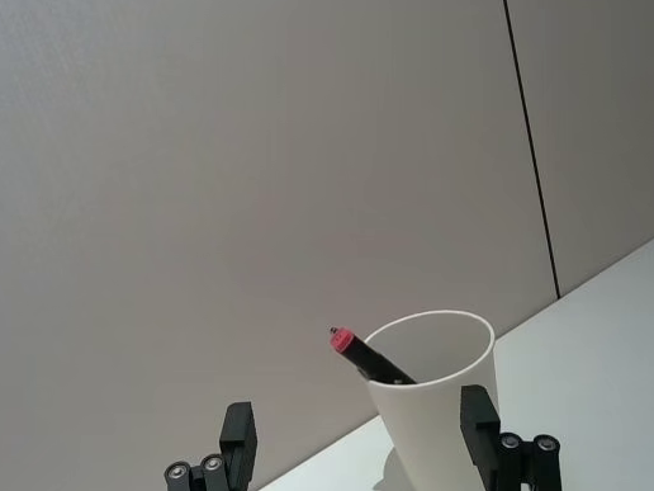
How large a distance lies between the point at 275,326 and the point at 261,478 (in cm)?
12.2

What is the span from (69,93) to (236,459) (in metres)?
0.252

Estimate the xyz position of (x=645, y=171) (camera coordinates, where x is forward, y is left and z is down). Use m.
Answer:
(0.557, -0.364, -0.084)

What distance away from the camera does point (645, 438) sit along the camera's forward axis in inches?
12.74

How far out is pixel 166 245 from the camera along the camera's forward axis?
34.1 cm

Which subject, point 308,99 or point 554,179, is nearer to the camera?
point 308,99

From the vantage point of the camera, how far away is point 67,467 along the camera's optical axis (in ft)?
1.076

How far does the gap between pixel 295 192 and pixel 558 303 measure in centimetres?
30.1

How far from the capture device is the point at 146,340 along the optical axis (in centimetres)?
34.2

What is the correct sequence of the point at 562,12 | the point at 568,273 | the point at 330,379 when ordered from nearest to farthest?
the point at 330,379 → the point at 562,12 → the point at 568,273

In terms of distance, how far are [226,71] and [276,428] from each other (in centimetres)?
27.0

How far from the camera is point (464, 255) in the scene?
45.5 centimetres

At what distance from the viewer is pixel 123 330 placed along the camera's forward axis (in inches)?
13.18

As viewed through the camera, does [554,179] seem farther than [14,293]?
Yes

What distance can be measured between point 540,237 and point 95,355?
1.342ft

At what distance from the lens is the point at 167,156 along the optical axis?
0.335 meters

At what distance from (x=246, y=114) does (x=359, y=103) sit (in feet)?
0.302

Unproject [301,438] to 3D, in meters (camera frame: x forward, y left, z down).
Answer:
(0.404, 0.021, 0.156)

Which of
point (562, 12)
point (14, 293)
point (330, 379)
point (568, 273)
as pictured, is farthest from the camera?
point (568, 273)

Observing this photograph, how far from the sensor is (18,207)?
301 mm

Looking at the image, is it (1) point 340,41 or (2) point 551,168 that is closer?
(1) point 340,41

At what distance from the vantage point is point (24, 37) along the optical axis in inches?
11.52

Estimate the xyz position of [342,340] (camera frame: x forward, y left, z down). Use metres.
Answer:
(0.273, -0.009, 0.052)
